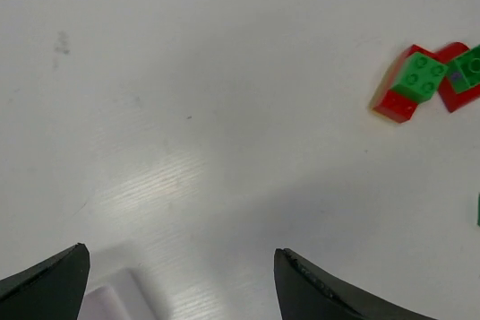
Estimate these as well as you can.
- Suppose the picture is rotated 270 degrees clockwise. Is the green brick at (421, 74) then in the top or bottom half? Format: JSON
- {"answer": "top"}
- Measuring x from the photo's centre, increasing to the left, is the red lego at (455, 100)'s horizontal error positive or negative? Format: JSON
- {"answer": "negative"}
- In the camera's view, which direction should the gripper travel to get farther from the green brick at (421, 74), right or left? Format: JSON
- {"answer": "left"}
